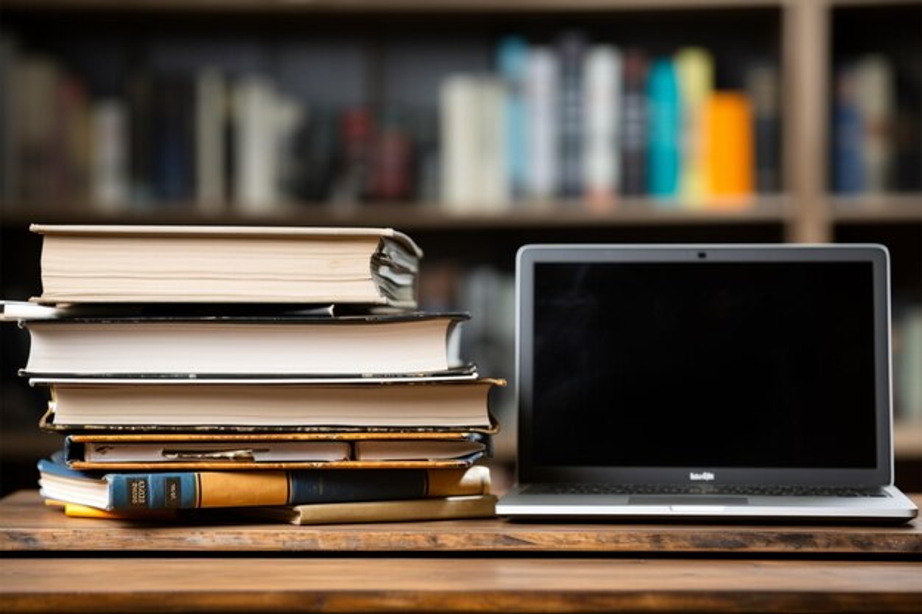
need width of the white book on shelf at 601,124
0.04 m
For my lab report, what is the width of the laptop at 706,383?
0.28 m
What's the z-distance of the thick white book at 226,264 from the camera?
1.37 m
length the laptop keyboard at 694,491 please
0.26 m
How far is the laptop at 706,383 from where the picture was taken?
1.46 m
